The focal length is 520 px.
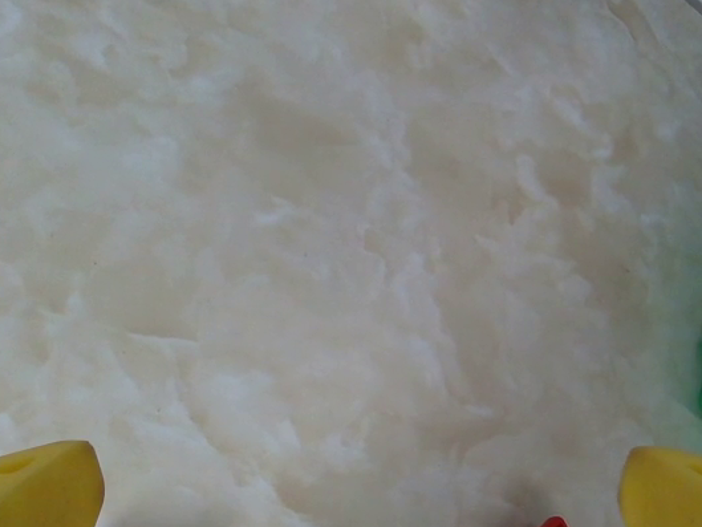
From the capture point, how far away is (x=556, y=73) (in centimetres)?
29.6

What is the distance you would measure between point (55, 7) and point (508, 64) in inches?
8.42

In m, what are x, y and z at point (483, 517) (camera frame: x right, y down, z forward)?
(0.054, 0.103, 0.208)

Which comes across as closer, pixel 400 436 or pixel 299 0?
pixel 400 436

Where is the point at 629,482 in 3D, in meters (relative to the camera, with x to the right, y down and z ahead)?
(0.050, 0.039, 0.091)

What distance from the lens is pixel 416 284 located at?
0.737 feet

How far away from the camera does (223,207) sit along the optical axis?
0.202 metres

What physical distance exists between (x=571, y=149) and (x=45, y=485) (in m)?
0.282

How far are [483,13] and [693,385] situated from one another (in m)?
0.230

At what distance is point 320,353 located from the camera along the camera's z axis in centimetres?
20.1

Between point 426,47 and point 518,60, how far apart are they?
0.058 metres

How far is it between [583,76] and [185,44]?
22.3 centimetres

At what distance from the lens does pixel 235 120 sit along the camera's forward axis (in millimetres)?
213

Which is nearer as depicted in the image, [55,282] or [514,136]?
[55,282]

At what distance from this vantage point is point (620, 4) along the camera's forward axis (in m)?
0.337

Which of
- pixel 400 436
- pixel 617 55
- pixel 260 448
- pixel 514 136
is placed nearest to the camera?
pixel 260 448

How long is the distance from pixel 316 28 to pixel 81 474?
211mm

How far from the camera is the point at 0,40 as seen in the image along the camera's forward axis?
7.36 inches

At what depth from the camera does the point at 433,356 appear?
0.717 feet

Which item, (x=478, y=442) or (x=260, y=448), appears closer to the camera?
(x=260, y=448)

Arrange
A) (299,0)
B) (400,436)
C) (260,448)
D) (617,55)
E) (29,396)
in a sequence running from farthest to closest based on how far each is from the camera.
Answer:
(617,55) → (299,0) → (400,436) → (260,448) → (29,396)

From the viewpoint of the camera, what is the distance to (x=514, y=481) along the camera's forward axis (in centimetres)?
21.7

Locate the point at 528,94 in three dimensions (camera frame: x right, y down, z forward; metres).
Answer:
(0.096, -0.091, 0.282)
